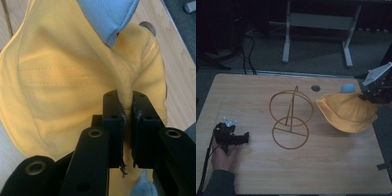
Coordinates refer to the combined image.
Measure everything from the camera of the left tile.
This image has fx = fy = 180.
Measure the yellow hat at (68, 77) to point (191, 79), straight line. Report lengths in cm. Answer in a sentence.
Measured point to point, the yellow hat at (68, 77) and point (191, 79) are 40.4 cm apart.
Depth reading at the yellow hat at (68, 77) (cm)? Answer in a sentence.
Measured from the camera, the yellow hat at (68, 77) is 13.4 cm away.
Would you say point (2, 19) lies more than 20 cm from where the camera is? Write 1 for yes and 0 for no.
1
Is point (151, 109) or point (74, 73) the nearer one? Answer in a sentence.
Point (151, 109) and point (74, 73) differ in depth, and the closer of them is point (151, 109).
